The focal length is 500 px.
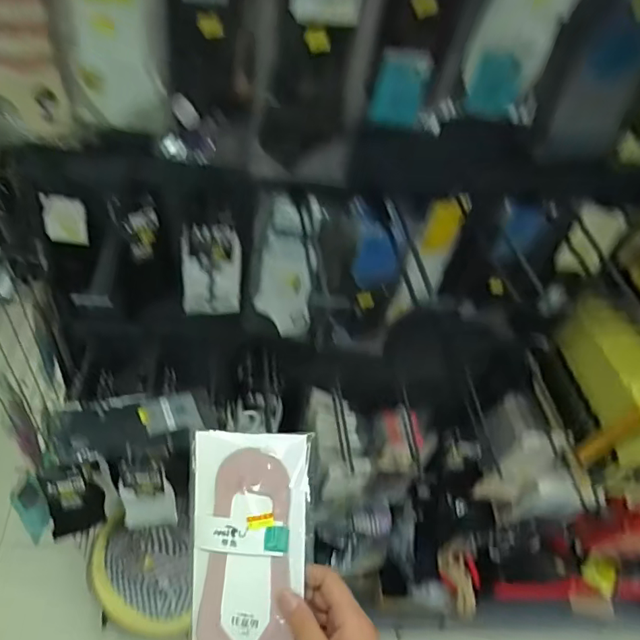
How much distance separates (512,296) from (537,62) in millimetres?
392

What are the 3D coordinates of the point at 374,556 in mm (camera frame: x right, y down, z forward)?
(145, 654, 1344)

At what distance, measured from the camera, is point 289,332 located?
0.94 metres

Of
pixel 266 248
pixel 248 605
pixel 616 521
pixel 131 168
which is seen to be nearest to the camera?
pixel 248 605

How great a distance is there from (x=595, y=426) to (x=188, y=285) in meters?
0.78

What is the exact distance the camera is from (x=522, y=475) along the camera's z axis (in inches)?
44.85

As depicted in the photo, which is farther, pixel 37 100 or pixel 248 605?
pixel 37 100

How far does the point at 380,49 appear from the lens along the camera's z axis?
2.096 feet

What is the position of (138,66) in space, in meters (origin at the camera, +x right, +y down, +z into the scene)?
(-0.186, -0.246, 0.525)

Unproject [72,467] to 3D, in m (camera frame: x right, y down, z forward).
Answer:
(-0.392, 0.234, 0.715)

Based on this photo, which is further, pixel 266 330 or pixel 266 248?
pixel 266 330

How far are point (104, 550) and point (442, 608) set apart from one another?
0.91m

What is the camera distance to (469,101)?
0.74m

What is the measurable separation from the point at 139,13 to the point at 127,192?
0.32 meters

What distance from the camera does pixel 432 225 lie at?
871mm

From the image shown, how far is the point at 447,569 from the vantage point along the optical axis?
4.570ft

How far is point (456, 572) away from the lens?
1.38 meters

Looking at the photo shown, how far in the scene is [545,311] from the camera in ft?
3.36

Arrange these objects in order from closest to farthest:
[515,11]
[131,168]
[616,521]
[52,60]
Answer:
1. [52,60]
2. [515,11]
3. [131,168]
4. [616,521]

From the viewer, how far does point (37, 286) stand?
0.89 m

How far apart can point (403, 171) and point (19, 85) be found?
0.50 m

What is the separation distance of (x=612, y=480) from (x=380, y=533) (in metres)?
0.52
